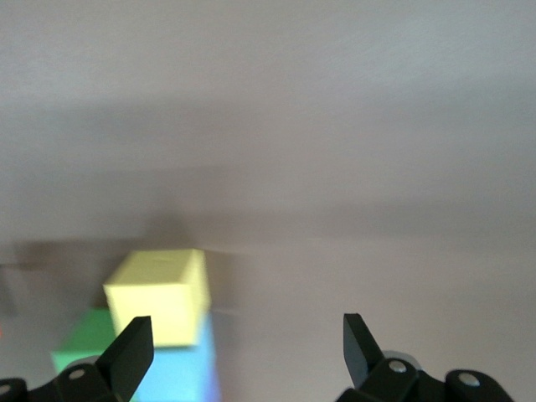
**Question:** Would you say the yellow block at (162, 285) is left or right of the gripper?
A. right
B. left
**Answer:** B

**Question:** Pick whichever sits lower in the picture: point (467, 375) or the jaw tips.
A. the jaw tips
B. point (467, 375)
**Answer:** B

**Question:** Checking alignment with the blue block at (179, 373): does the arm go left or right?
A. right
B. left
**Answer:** B

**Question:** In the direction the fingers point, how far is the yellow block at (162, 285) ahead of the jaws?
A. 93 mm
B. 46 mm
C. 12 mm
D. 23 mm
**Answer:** A

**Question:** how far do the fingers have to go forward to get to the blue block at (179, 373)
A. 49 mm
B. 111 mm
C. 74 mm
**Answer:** B

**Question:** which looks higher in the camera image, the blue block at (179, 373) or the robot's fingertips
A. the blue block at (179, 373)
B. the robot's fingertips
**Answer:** B

